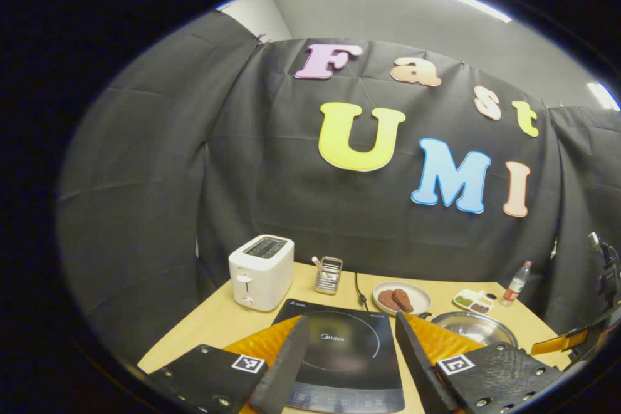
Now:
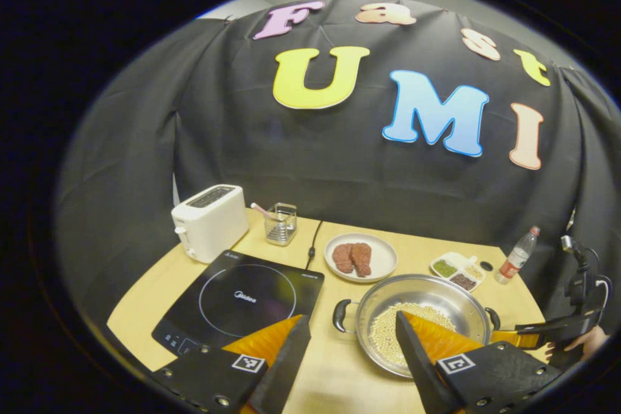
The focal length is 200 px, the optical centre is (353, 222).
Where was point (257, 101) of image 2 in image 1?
[300, 153]
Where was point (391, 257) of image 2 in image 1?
[424, 298]
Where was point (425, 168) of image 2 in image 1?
[441, 225]
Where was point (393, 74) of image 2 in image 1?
[422, 142]
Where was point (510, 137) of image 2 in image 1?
[504, 192]
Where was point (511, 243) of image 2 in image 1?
[507, 277]
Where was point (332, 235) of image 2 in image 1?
[371, 284]
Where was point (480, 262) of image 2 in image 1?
[487, 294]
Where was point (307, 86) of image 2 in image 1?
[351, 146]
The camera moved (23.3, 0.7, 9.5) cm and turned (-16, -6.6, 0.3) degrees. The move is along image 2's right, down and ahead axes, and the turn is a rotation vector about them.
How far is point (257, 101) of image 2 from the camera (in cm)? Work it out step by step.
In image 1: (300, 153)
Lens distortion: too large to triangulate
Estimated depth ≈ 57.1 cm
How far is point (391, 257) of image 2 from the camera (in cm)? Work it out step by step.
In image 1: (424, 298)
Lens distortion: too large to triangulate
Estimated depth ≈ 61.8 cm
